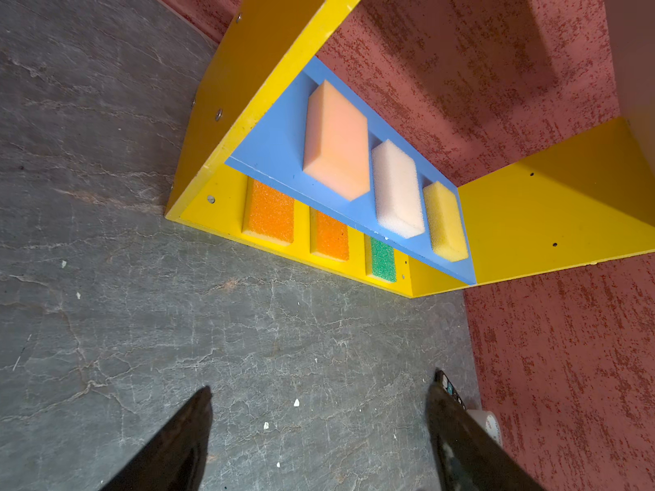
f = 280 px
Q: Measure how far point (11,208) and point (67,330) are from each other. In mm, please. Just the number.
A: 108
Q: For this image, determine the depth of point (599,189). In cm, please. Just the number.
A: 43.1
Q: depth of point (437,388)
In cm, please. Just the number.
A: 9.1
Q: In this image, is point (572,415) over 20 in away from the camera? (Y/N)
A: Y
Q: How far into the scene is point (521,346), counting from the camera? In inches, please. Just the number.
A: 29.6
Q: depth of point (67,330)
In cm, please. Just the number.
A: 23.0
